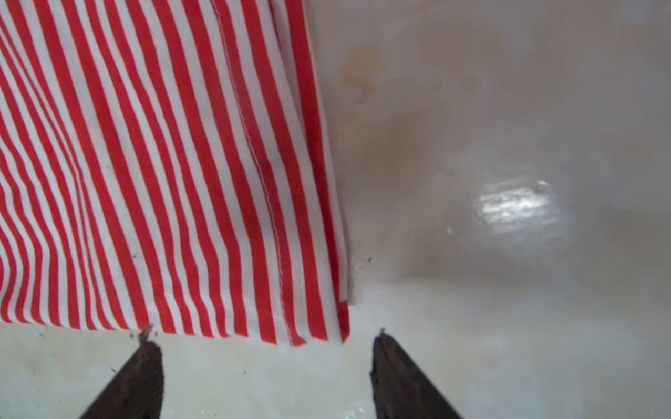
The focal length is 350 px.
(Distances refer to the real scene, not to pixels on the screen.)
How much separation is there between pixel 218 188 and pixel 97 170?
52 millimetres

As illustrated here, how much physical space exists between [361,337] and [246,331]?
0.141ft

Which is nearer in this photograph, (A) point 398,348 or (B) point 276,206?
(A) point 398,348

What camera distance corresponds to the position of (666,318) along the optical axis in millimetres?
116

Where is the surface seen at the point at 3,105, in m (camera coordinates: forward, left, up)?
(0.118, 0.135, 0.039)

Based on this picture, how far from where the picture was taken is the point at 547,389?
13.0cm

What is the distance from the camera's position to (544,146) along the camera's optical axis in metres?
0.103

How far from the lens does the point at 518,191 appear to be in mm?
108

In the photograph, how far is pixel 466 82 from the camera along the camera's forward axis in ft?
0.322

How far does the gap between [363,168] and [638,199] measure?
0.220 ft

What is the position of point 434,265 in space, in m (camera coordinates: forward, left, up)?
(0.119, -0.029, -0.015)

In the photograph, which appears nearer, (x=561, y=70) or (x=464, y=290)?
(x=561, y=70)

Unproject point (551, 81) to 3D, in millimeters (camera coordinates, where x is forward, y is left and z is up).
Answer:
(96, -53, 31)

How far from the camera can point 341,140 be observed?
10.8cm

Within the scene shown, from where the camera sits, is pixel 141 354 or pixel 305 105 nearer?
pixel 141 354

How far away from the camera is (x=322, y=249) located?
12.1cm

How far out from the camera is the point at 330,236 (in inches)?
4.69

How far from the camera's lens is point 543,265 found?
0.115 m

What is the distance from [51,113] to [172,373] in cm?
11.5

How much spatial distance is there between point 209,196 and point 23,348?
0.489ft

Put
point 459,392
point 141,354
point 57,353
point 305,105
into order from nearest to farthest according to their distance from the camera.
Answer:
point 141,354
point 305,105
point 459,392
point 57,353

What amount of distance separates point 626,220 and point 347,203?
0.230 feet

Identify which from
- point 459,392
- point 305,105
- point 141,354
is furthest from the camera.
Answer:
point 459,392
